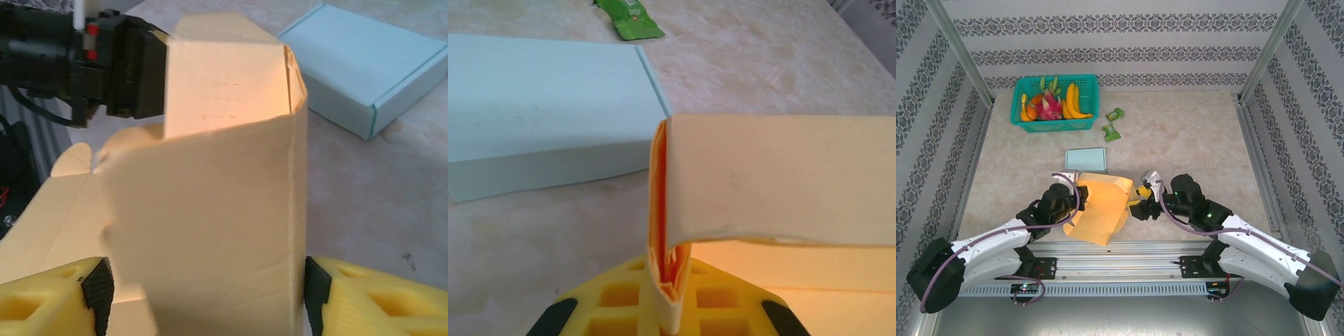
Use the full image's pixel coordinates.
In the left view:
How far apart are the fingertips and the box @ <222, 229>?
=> 2.6 cm from the fingertips.
